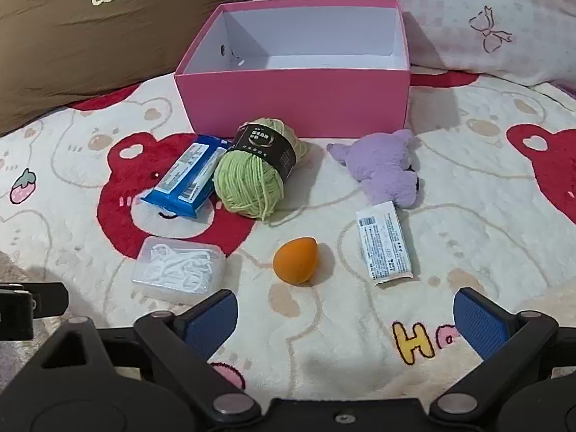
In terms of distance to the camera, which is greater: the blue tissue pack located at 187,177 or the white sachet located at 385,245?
blue tissue pack

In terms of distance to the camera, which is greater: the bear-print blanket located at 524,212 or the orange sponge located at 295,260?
bear-print blanket

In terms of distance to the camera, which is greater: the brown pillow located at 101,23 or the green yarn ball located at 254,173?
brown pillow

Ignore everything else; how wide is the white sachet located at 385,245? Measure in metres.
0.042

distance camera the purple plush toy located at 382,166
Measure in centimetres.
42.3

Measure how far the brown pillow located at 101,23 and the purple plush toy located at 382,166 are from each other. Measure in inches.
21.8

